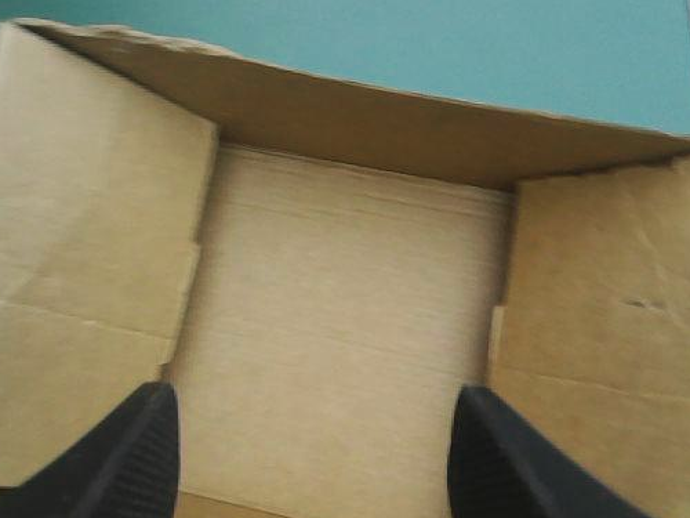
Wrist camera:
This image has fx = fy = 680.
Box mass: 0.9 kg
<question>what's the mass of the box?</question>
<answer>0.9 kg</answer>
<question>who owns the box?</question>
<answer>Can't tell from the photo.</answer>
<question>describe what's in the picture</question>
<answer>An open, empty cardboard box on a teal surface, seen from above, with two dark gripper fingers at the bottom edge.</answer>
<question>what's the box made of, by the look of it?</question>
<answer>It looks like brown corrugated cardboard.</answer>
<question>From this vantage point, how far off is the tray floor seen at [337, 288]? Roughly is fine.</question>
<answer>349 mm</answer>
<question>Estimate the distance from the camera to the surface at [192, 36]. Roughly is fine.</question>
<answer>372 mm</answer>
